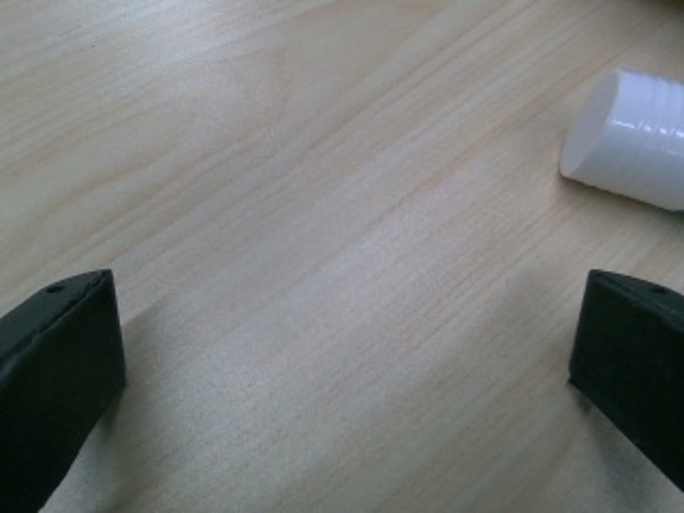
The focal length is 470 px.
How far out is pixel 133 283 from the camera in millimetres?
104

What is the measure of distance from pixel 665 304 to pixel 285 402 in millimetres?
68

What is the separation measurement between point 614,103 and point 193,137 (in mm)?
101

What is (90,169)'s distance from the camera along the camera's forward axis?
117mm

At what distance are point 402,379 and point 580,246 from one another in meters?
0.056

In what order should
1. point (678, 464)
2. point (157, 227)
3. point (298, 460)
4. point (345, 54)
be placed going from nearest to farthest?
point (678, 464)
point (298, 460)
point (157, 227)
point (345, 54)

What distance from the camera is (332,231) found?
0.374ft

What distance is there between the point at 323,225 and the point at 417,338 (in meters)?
0.035

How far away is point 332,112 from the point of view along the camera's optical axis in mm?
131

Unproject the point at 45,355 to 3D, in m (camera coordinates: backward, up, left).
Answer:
(-0.060, -0.014, 0.041)

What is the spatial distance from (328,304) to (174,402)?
3.9cm

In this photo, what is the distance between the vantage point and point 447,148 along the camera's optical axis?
12.8 cm

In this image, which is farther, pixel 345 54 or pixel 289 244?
pixel 345 54

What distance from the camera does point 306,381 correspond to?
0.320 feet

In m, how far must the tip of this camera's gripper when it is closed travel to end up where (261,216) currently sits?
0.026

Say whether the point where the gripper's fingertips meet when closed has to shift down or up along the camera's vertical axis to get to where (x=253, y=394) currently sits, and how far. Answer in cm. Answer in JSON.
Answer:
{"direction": "down", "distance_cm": 2.1}

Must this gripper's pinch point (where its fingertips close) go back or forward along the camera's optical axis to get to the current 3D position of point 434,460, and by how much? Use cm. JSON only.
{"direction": "back", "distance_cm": 2.1}

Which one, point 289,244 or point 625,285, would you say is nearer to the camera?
point 625,285

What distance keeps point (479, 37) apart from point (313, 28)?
5.2 centimetres

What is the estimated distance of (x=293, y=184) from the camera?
11.9cm

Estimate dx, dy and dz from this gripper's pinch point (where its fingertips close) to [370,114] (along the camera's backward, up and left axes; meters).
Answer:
(-0.018, 0.047, -0.009)

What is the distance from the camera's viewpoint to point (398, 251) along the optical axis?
113 mm

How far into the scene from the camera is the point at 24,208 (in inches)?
4.34

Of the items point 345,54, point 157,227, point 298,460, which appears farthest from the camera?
point 345,54

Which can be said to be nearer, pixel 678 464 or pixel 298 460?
pixel 678 464

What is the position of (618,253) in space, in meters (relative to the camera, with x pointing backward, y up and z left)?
(-0.118, 0.001, -0.066)

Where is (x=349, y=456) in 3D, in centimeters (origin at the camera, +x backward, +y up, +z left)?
(-9.2, -4.0, -0.1)
